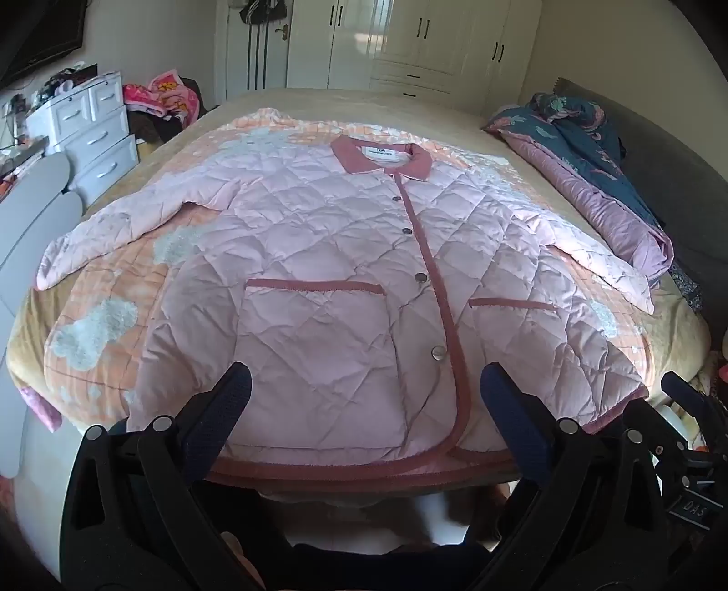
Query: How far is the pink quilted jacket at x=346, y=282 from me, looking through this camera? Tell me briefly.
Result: From the lens, the pink quilted jacket at x=346, y=282 is about 29.6 cm away.
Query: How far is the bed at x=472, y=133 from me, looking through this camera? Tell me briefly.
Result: From the lens, the bed at x=472, y=133 is about 110.5 cm away.
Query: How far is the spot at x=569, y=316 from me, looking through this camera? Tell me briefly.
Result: From the lens, the spot at x=569, y=316 is about 31.2 cm away.
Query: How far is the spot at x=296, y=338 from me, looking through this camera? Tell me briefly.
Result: From the lens, the spot at x=296, y=338 is about 24.1 cm away.
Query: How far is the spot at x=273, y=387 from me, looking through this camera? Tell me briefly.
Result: From the lens, the spot at x=273, y=387 is about 21.0 cm away.
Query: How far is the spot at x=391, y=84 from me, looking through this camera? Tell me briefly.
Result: From the lens, the spot at x=391, y=84 is about 214.9 cm away.
